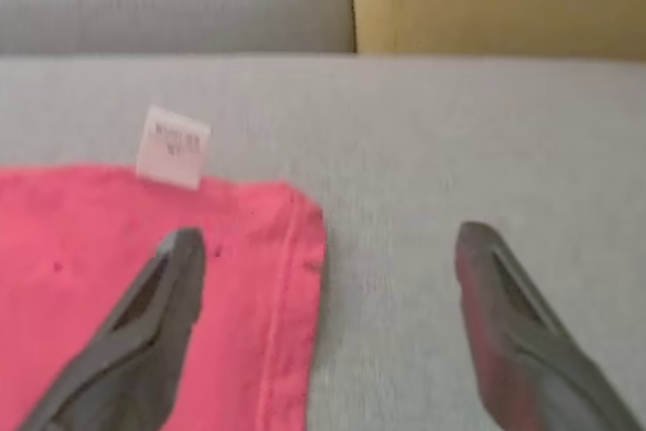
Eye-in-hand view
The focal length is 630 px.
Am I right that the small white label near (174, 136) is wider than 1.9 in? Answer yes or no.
no
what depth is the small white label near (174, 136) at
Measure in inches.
10 in, roughly.
